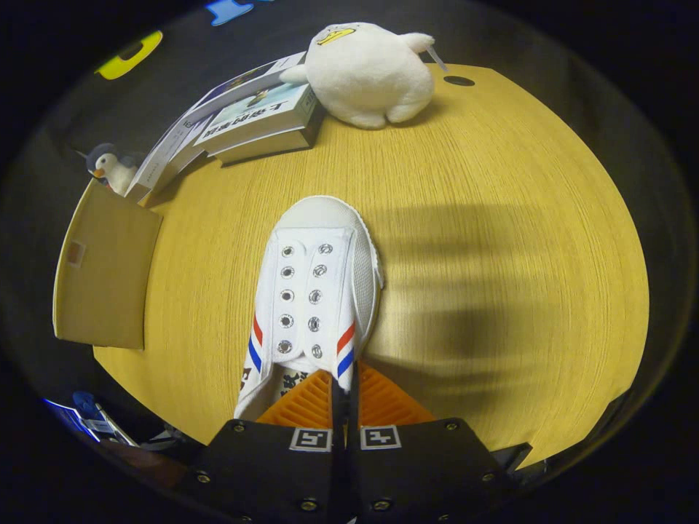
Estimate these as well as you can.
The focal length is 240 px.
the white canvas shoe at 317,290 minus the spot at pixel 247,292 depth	-0.086 m
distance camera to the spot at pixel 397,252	0.194 m
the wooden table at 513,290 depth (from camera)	0.156 m
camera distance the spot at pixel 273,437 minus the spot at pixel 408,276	-0.127 m
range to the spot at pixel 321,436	0.061 m
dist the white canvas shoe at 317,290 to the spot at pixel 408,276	0.080 m
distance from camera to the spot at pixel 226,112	0.263 m
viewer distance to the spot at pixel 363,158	0.237 m
